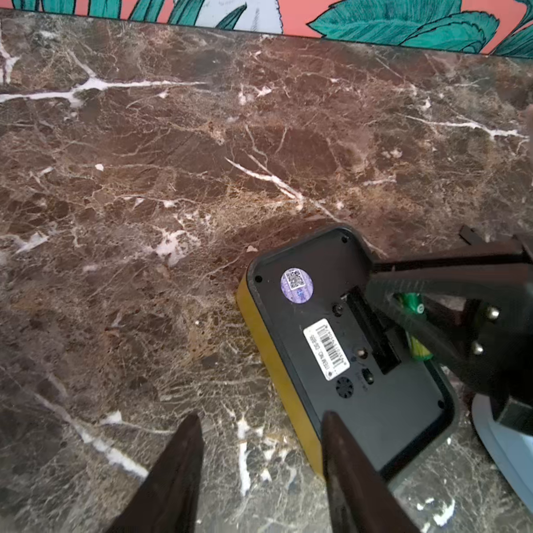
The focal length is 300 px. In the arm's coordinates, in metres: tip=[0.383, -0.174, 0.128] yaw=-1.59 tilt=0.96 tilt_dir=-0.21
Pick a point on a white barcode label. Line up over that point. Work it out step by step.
White barcode label: pixel (318, 334)
Going straight down, the gripper lands at: (214, 423)
Error right in the picture ≈ 0.059 m
Error up in the picture ≈ 0.047 m
Picture right, in the arm's axes = (cos(yaw), sin(yaw)) = (cos(-1.59), sin(-1.59)) = (-0.019, -1.000)
Picture up, in the arm's axes = (-sin(yaw), cos(yaw)) = (1.000, -0.019)
Move = error right * picture right + error up * picture up = 0.059 * (-0.019, -1.000) + 0.047 * (1.000, -0.019) = (0.046, -0.060) m
New position = tip + move = (0.383, -0.174) + (0.046, -0.060) = (0.429, -0.234) m
Distance to move = sqrt(0.046^2 + (-0.060)^2) = 0.076 m
Lined up to begin with (within 0.02 m)? 0.076 >= 0.02, so no
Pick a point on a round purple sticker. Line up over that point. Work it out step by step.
Round purple sticker: pixel (298, 287)
Going straight down, the gripper lands at: (214, 423)
Error right in the picture ≈ 0.047 m
Error up in the picture ≈ 0.076 m
Picture right, in the arm's axes = (cos(yaw), sin(yaw)) = (cos(-1.59), sin(-1.59)) = (-0.019, -1.000)
Picture up, in the arm's axes = (-sin(yaw), cos(yaw)) = (1.000, -0.019)
Move = error right * picture right + error up * picture up = 0.047 * (-0.019, -1.000) + 0.076 * (1.000, -0.019) = (0.075, -0.048) m
New position = tip + move = (0.383, -0.174) + (0.075, -0.048) = (0.458, -0.222) m
Distance to move = sqrt(0.075^2 + (-0.048)^2) = 0.089 m
Lined up to begin with (within 0.02 m)? 0.089 >= 0.02, so no
